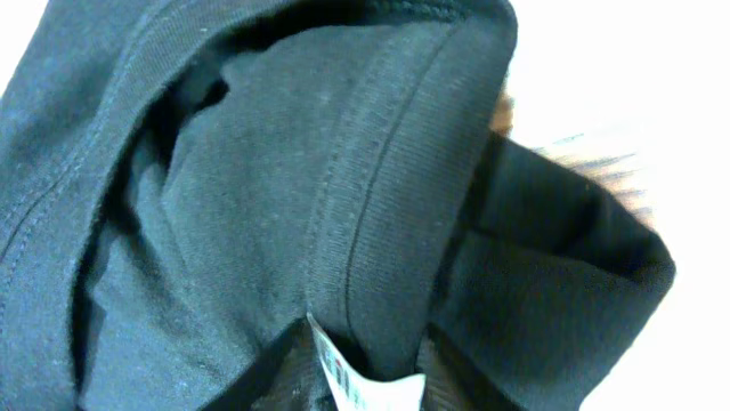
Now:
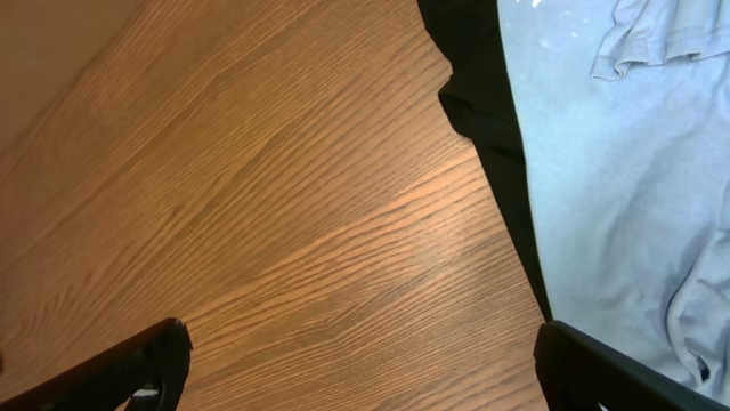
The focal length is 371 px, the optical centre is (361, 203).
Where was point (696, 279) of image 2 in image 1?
out of view
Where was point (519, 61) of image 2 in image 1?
out of view
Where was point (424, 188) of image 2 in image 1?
out of view
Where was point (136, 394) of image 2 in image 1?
on the gripper
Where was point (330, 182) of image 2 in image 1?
out of view
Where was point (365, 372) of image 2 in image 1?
out of view
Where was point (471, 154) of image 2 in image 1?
out of view
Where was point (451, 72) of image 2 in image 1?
out of view
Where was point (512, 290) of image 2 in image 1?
out of view
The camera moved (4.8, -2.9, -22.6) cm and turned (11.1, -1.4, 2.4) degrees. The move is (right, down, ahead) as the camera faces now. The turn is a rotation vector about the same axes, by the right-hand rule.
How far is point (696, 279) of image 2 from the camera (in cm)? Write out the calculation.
Same point in image 1: out of view, so can't triangulate
Estimated depth: about 24.0 cm
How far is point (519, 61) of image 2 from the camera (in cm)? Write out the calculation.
Same point in image 1: out of view, so can't triangulate
Estimated depth: about 28.0 cm
